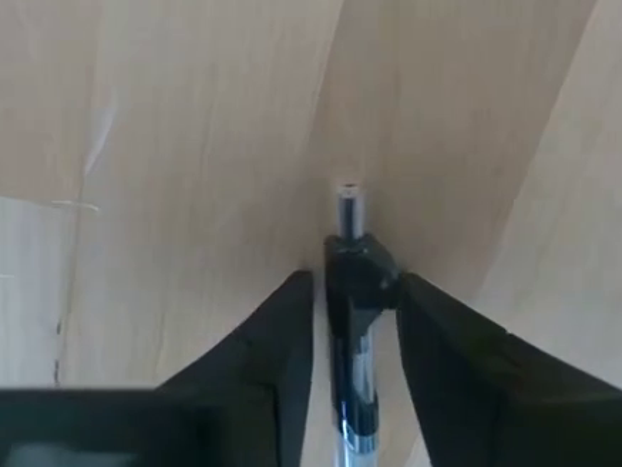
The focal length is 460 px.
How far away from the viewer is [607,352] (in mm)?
104

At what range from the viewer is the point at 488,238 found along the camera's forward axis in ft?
0.308

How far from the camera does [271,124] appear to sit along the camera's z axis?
85 mm

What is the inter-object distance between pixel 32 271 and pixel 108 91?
0.041m

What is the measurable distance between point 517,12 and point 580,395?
6.3cm

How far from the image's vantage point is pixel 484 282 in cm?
9.7

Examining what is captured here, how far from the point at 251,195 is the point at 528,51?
57 mm

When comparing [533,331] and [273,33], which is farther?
[533,331]

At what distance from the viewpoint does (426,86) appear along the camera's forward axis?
0.273 feet

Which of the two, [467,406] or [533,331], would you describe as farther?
[533,331]

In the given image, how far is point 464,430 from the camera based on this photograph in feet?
0.229

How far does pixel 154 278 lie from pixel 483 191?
6.9cm

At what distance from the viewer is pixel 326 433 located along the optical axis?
0.109m

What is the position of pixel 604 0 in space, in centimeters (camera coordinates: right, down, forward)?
(5.1, -4.0, 7.9)

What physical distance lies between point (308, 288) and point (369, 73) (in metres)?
0.043

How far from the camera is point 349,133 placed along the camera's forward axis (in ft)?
0.282

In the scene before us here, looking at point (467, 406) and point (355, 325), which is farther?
point (355, 325)

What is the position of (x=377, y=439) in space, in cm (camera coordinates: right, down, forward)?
(1.5, 4.7, 10.5)

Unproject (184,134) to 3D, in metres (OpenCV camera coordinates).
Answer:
(-0.024, -0.018, 0.085)

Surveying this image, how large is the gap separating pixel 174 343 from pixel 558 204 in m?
0.085

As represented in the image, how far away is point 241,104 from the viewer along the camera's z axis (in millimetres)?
84
